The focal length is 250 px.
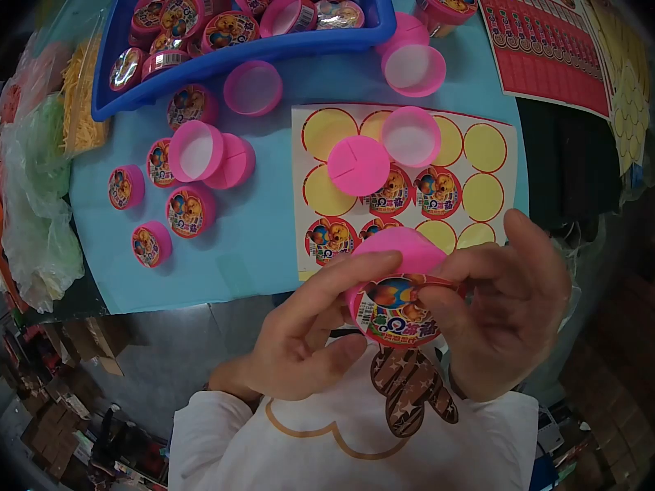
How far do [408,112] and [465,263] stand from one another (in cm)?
19.3

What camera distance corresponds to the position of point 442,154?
10.13 inches

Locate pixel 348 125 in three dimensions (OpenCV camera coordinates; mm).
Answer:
(22, -131, 252)

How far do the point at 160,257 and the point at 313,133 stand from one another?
10.21 inches

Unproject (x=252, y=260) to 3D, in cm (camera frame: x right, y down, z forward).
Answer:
(-9.5, 1.9, 30.7)

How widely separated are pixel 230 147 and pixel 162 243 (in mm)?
168

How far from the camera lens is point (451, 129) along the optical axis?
24.5cm

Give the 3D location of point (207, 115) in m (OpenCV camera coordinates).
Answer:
(-0.142, -0.155, 0.245)

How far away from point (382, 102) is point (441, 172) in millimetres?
106

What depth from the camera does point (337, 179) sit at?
9.90 inches

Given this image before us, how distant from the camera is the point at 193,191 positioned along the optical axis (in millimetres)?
262

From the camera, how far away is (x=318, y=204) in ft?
0.942

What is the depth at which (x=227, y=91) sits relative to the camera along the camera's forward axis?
0.738ft

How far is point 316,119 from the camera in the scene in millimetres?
244

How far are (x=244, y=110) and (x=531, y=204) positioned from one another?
0.385 metres

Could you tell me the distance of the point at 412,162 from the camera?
0.259 metres

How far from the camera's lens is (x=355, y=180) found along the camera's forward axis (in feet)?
0.822
